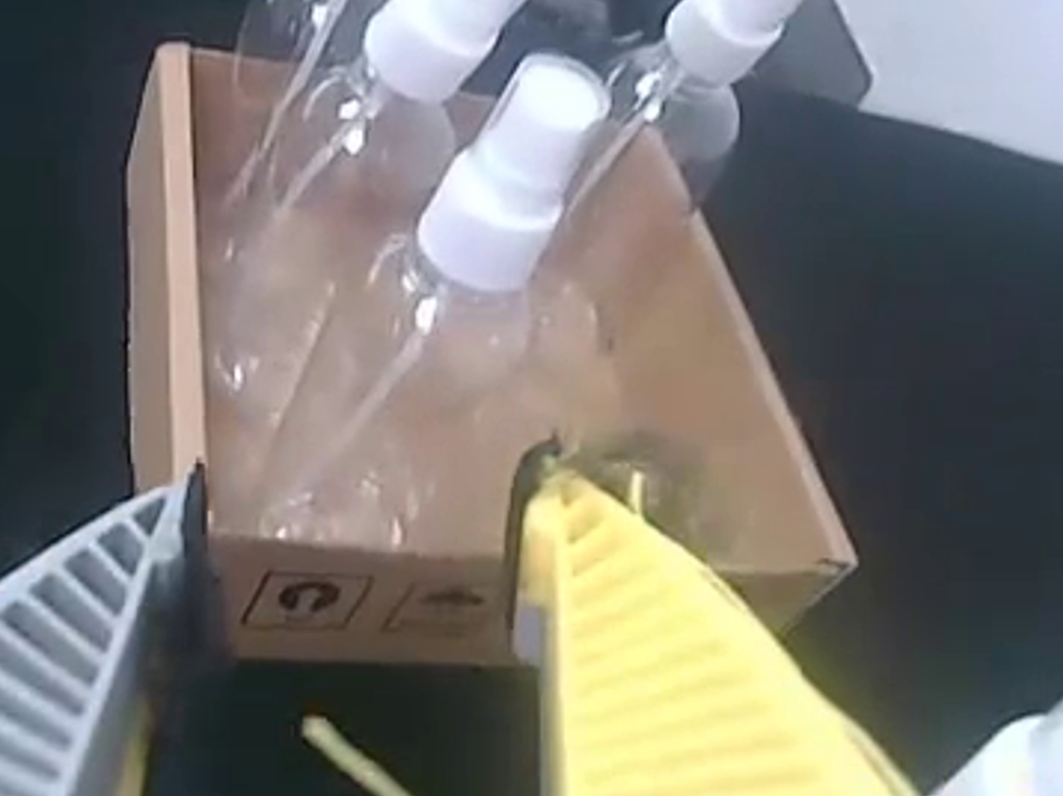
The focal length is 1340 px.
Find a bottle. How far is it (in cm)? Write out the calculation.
Position in the image: (429, 331)
Opposite edges: (369, 269), (523, 352)
Apparent size = √((523 - 369)² + (352 - 269)²) = 175 px
Physical size ≈ 3.6 cm
Distance from the camera = focal length · physical size / apparent size = 1340 · 3.6 / 175 = 27.6 cm
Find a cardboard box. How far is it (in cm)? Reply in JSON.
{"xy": [423, 601], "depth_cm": 28.9}
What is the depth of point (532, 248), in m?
0.254
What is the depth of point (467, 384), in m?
0.278
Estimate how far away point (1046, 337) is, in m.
0.487
